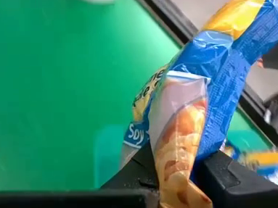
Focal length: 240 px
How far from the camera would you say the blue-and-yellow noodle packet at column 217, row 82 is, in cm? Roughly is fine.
8 cm
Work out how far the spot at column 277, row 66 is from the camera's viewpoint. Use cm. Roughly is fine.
188 cm
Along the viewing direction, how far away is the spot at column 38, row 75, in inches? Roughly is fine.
12 in
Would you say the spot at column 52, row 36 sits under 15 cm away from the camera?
no
